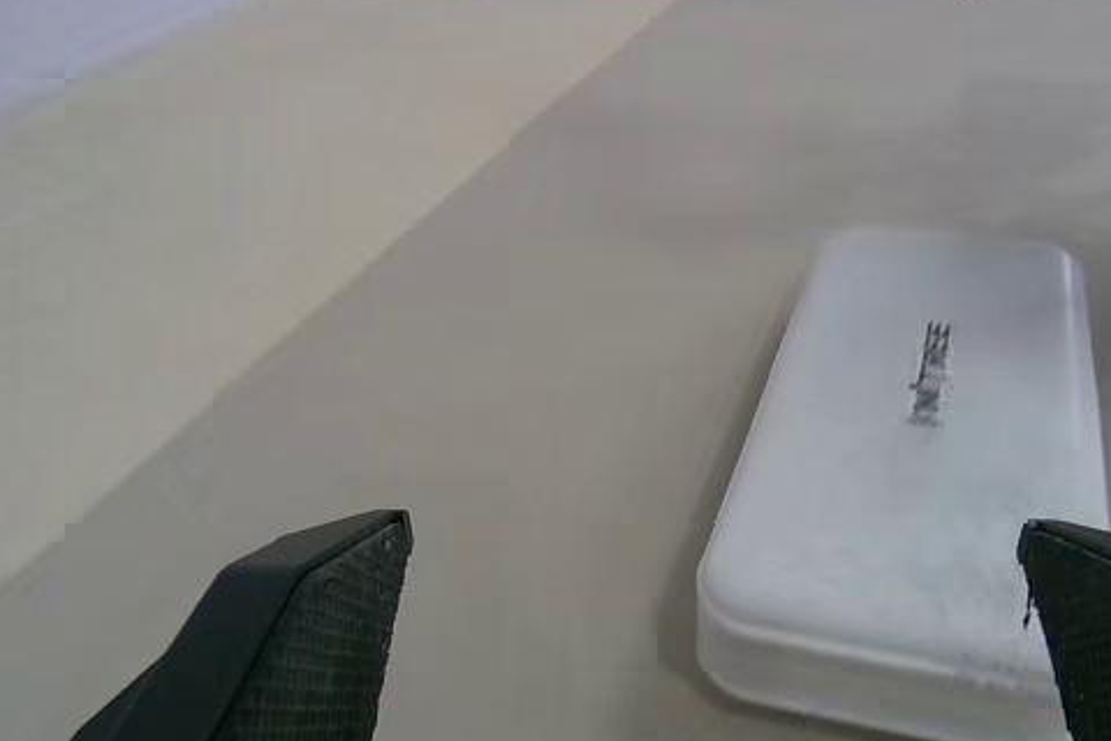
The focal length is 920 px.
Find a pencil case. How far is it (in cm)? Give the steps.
Pixel: (913, 487)
Endpoints: (743, 448), (1108, 516)
Span in the image = √((1108 - 743)² + (516 - 448)²) = 371 px
True span ≈ 8.4 cm
Depth = focal length × true span / span in the image = 920 × 8.4 / 371 = 20.8 cm
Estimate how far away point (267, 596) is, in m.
0.072
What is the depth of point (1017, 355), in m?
0.249
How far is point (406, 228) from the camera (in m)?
0.432
